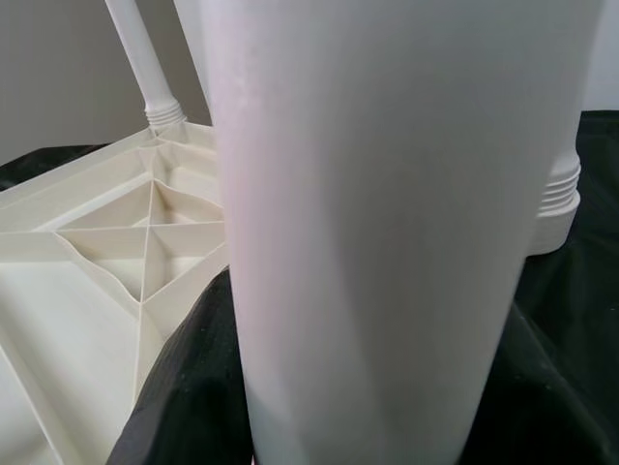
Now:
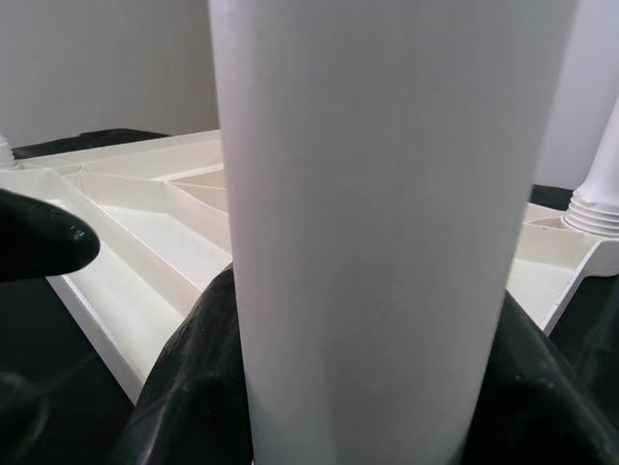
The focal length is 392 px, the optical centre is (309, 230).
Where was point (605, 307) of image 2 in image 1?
[545, 292]
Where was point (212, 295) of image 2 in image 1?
on the gripper
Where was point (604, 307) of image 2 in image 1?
[544, 292]
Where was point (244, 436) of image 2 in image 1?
on the gripper
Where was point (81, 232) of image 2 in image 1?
out of view
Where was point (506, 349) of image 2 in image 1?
on the gripper
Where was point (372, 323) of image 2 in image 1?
out of view
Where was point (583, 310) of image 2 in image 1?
[520, 302]
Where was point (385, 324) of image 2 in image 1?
out of view
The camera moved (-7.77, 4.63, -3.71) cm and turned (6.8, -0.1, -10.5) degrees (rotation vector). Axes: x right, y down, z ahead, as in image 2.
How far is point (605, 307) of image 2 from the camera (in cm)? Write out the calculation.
Match in image 1: (545, 292)
Lens distortion: small
Without the rotation = (545, 292) rotated by (-6.8, 0.1, 10.5) degrees = (534, 385)
Disparity in y = 385 − 307 = 78 px
Pixels from centre = 385 − 230 = 155 px
Depth = (focal length × move down − pixels from centre × move ahead) / disparity = (392 × 4.63 − 155 × (-3.71)) / 78 = (1814.96 − (-575.05)) / 78 = 2390.01 / 78 = 30.6 cm
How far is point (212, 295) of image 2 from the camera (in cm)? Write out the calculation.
Match in image 1: it moves with the camera, so can't triangulate
Depth by eye ≈ 7.0 cm
